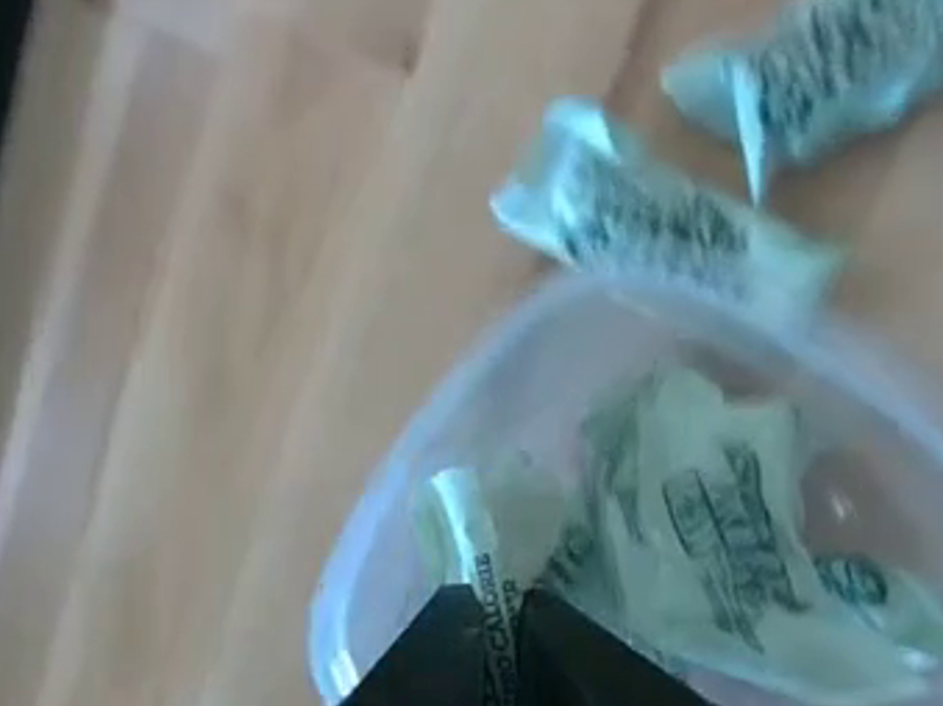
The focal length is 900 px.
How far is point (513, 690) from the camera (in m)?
0.10
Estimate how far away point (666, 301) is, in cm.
15.5
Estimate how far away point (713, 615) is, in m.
0.13
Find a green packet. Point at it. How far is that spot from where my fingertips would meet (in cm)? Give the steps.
Where the fingertips would meet: pixel (500, 627), depth: about 11.0 cm
Green packet: pixel (596, 207), depth: about 15.4 cm
Forward = object depth - fingertip depth = 15.4 - 11.0 = 4.4 cm
Right of the fingertips: about 2.1 cm
Down from the fingertips: about -6.4 cm
Total distance = sqrt(forward^2 + right^2 + down^2) = sqrt(4.4^2 + 2.1^2 + (-6.4)^2) = 8.0 cm
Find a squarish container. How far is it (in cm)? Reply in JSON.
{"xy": [930, 498], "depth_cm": 14.9}
